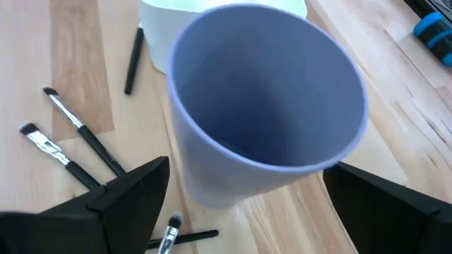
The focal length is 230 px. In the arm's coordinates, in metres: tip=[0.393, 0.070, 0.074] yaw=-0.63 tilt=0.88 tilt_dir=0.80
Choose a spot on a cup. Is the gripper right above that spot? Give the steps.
Cup: at (265, 106)
Going straight down, the gripper lands at: (224, 198)
Offset right in the picture ≈ 0.014 m
Offset up in the picture ≈ 0.041 m
Picture right, in the arm's axes = (cos(yaw), sin(yaw)) = (cos(-0.63), sin(-0.63)) = (0.808, -0.589)
Picture up, in the arm's axes = (-sin(yaw), cos(yaw)) = (0.589, 0.808)
Move = offset right * picture right + offset up * picture up = 0.014 * (0.808, -0.589) + 0.041 * (0.589, 0.808) = (0.035, 0.025) m
Target = tip + move = (0.393, 0.070) + (0.035, 0.025) = (0.428, 0.095) m
Distance to move = sqrt(0.035^2 + 0.025^2) = 0.043 m
Lined up (within 0.02 m)? 0.043 >= 0.02, so no
